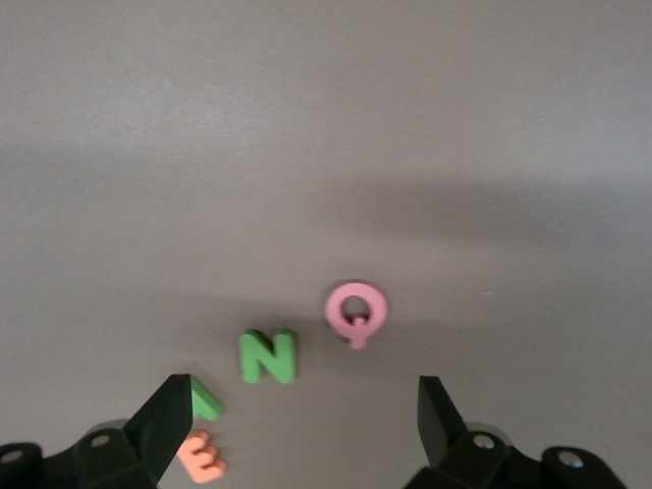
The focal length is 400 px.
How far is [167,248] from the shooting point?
0.23 m

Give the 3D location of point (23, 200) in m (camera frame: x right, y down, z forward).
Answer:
(-0.178, -0.028, 0.228)

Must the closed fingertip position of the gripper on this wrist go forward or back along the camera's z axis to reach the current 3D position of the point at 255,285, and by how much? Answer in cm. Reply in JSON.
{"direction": "forward", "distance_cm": 6.6}

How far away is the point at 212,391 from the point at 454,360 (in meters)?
0.15

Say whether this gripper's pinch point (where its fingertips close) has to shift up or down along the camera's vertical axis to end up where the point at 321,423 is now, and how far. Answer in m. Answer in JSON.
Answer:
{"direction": "down", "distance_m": 0.047}

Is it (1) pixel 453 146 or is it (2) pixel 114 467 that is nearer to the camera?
(2) pixel 114 467

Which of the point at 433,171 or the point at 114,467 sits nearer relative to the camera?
the point at 114,467

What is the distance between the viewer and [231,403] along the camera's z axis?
24.9 centimetres

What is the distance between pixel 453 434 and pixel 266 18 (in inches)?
7.98

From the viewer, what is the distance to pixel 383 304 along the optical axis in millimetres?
219

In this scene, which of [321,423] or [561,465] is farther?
[321,423]

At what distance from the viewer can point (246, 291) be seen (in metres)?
0.23

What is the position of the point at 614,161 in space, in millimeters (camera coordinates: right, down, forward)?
(148, -45, 203)

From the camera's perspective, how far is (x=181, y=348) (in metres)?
0.24

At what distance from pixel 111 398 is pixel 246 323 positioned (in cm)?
10.7

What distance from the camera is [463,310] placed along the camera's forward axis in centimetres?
22.5

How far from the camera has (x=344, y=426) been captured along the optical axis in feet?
0.81

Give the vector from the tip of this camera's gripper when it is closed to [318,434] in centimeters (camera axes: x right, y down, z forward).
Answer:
(0.3, 5.5, 8.5)

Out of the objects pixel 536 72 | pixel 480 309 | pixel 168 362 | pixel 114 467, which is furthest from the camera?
pixel 168 362

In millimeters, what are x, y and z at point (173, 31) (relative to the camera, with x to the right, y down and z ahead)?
(-81, -113, 203)

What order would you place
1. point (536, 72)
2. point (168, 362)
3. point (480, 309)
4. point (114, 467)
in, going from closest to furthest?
1. point (114, 467)
2. point (536, 72)
3. point (480, 309)
4. point (168, 362)

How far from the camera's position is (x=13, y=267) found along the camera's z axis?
0.24m

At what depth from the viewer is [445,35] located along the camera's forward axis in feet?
0.64

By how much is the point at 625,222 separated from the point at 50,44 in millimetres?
321

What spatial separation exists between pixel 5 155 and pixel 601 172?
32.8 centimetres

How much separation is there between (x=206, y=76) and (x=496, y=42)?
149 millimetres

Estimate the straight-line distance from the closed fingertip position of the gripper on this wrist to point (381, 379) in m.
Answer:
0.09
